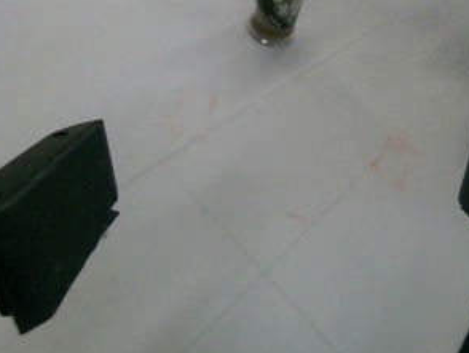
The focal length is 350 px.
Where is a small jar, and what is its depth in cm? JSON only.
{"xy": [276, 29], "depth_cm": 28.2}
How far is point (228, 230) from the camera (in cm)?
20.2
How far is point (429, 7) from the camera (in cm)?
39.9
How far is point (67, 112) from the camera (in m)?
0.22
